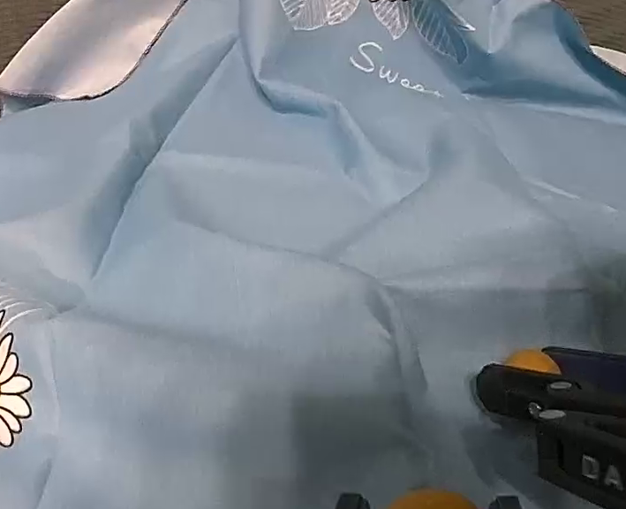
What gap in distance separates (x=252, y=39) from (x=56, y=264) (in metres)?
0.223

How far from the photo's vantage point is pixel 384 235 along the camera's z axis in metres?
0.248

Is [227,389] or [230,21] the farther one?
[230,21]

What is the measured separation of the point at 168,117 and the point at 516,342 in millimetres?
258

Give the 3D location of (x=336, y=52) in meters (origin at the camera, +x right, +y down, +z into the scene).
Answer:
(0.012, -0.162, 0.414)

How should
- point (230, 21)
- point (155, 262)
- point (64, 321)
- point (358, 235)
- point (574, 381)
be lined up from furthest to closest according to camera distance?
1. point (230, 21)
2. point (358, 235)
3. point (155, 262)
4. point (64, 321)
5. point (574, 381)

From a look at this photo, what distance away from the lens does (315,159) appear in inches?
12.82

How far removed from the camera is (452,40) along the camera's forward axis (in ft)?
1.368

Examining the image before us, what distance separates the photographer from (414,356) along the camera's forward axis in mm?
205

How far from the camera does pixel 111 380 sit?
0.181m

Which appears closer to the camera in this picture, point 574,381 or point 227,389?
point 574,381

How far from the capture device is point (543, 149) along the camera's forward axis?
0.372 m

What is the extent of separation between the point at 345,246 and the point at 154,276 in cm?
8.7

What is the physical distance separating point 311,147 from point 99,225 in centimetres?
13.8

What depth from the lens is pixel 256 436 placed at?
0.540 feet

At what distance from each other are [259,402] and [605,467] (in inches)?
4.18

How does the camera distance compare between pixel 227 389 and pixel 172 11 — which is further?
pixel 172 11

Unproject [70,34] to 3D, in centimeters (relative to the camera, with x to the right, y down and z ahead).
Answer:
(-20.9, -19.1, 39.7)

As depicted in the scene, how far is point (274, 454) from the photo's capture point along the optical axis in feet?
0.531

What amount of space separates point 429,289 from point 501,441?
6.6 cm

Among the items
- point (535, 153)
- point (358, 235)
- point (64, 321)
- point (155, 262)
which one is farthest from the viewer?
point (535, 153)

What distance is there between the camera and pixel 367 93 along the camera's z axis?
403 millimetres

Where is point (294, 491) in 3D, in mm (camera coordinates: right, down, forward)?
(-8, 72, 156)
